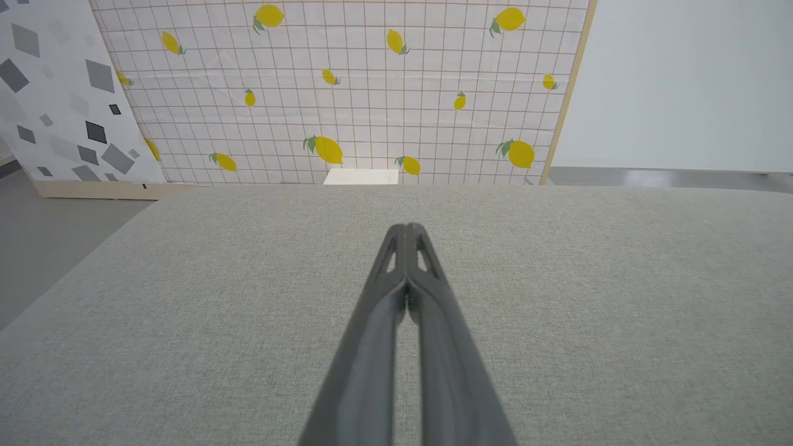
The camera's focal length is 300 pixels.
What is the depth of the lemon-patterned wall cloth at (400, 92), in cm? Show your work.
Actual size: about 124.4 cm
Endpoints: (126, 92), (565, 92)
Apparent size = 565 - 126 = 439 px
Depth = focal length * actual size / apparent size = 300 * 124.4 / 439 = 85.0 cm
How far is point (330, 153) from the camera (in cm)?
93.8
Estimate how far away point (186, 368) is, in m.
0.209
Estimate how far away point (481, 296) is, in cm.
25.8
